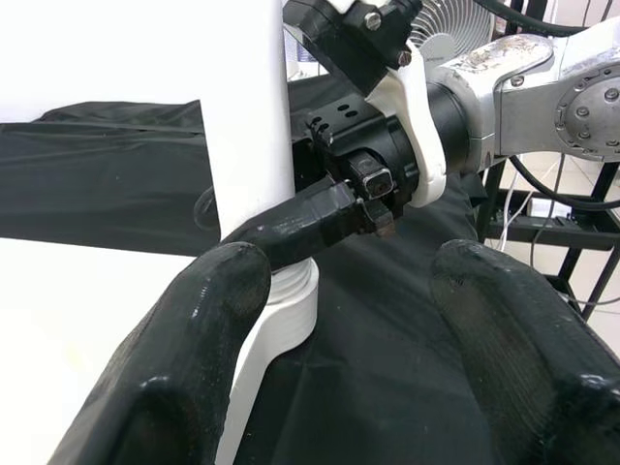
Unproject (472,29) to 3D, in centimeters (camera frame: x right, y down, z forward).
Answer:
(22.8, -29.3, 56.3)

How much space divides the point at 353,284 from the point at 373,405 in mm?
97

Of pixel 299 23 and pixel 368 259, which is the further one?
pixel 368 259

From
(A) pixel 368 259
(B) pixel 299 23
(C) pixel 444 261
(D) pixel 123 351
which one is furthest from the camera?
(A) pixel 368 259

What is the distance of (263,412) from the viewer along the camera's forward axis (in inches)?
8.33

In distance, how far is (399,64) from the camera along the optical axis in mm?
146

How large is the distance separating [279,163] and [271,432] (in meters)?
0.136

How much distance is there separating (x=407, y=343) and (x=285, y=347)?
75 millimetres

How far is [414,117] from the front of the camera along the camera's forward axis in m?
0.161

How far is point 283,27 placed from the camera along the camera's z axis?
16.2 centimetres

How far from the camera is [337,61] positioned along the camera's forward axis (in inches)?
5.58

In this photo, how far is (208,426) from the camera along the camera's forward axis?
0.064m

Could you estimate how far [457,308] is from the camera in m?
0.086

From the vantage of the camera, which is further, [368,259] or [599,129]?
[368,259]

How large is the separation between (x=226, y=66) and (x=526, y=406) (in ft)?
0.512

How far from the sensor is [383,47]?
13.9cm

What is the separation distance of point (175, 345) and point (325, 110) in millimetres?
148

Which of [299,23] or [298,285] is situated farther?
[298,285]

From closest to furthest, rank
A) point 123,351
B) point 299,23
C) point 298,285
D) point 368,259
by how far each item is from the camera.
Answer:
point 123,351
point 299,23
point 298,285
point 368,259

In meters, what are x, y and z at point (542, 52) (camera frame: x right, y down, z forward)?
(0.106, -0.083, 0.180)

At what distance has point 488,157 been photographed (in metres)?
0.193

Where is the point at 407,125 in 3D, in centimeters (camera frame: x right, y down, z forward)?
(3.9, -4.5, 16.4)

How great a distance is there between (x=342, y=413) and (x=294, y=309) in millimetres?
60
